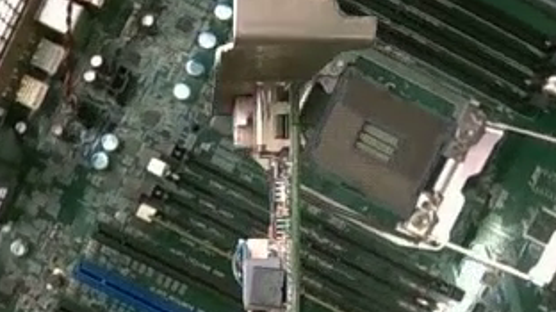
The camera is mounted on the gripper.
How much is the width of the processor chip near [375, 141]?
Around 0.062 metres.

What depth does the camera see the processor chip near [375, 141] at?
Around 0.325 metres.

